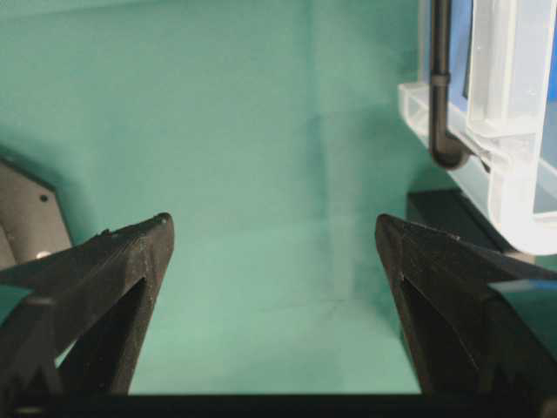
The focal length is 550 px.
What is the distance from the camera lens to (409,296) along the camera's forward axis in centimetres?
14.0

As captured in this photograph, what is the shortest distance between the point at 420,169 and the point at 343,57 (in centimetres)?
10.3

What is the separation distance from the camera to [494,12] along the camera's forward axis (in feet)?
0.662

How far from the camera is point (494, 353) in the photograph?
0.091m

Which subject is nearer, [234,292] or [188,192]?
[188,192]

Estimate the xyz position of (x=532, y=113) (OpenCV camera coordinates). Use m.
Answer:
(0.102, -0.035, 0.214)

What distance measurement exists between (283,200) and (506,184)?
196 mm

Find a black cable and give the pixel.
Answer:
(439, 87)

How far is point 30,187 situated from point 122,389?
268 millimetres

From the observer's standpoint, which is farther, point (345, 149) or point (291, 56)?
point (345, 149)

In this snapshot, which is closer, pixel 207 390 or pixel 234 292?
pixel 234 292

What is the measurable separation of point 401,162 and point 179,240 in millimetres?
172

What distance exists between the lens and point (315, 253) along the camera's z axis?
42.8 centimetres

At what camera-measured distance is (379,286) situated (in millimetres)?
448

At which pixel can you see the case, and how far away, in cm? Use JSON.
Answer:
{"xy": [513, 131], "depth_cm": 21.7}

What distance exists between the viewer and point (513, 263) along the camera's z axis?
114 millimetres

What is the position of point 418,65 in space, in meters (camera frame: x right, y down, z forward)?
(0.100, -0.093, 0.371)

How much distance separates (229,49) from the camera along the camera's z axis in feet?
1.157

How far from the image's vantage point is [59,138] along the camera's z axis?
36.9 cm
